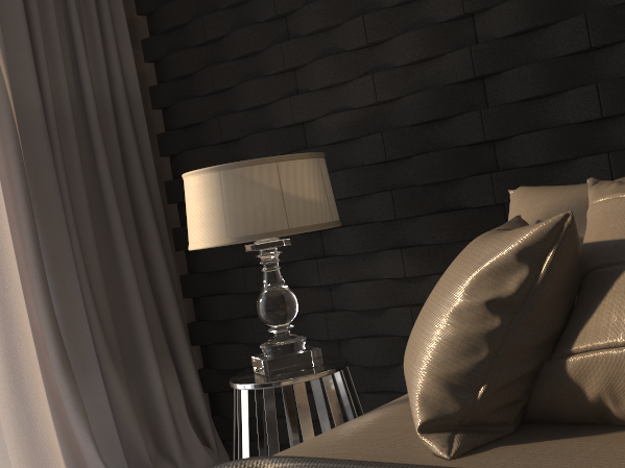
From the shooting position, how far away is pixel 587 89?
253 centimetres

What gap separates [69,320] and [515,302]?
2309 millimetres

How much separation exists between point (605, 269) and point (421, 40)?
153 centimetres

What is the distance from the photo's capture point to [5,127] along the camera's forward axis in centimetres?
338

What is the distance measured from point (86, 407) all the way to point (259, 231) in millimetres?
1282

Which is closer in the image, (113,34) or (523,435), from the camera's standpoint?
(523,435)

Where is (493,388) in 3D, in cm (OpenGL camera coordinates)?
(31, -27, -157)

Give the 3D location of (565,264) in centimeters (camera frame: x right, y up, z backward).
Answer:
(43, -5, -154)

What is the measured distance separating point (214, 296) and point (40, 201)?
2.49 ft

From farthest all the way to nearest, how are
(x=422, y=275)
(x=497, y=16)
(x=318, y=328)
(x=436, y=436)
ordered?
1. (x=318, y=328)
2. (x=422, y=275)
3. (x=497, y=16)
4. (x=436, y=436)

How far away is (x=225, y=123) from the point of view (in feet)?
11.8

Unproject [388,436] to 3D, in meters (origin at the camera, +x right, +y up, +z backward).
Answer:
(0.15, -0.38, -1.75)

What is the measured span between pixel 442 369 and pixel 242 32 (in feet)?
7.11

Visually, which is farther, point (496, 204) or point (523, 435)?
point (496, 204)

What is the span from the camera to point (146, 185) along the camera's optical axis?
12.7 ft

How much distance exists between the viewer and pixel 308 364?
2.77 meters

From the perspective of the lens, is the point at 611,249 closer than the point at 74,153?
Yes

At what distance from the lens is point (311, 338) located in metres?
3.45

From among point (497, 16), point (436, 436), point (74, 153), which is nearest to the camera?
point (436, 436)

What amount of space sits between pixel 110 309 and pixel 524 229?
2.39 metres

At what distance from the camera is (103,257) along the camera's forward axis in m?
3.76

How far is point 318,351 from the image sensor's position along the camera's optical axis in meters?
2.78

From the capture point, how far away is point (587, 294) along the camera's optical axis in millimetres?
1558
